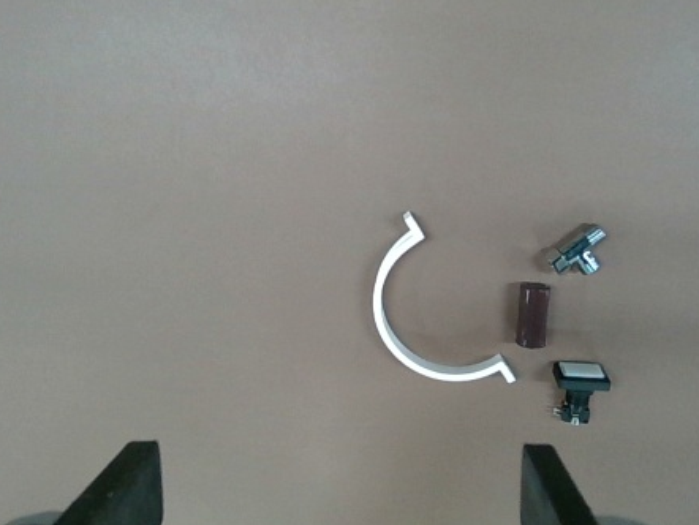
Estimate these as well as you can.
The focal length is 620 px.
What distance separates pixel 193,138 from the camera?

about 61.4 centimetres

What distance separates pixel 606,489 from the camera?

about 64.8 centimetres

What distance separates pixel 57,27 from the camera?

about 60.4 centimetres

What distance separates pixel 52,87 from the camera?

about 61.8 centimetres

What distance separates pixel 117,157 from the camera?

about 62.6 centimetres

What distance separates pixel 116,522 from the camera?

about 13.2 centimetres

